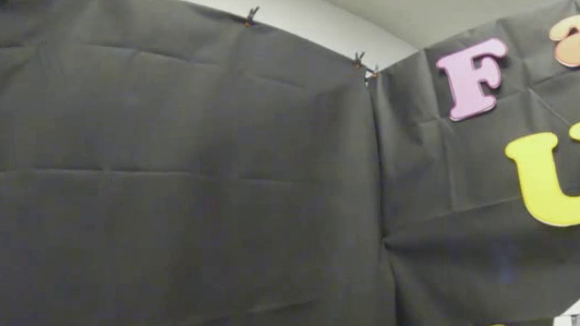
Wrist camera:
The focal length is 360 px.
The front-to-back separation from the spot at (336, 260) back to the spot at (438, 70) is 11.9 inches.
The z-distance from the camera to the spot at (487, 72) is 45.0 inches.
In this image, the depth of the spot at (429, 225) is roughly 41.8 inches.
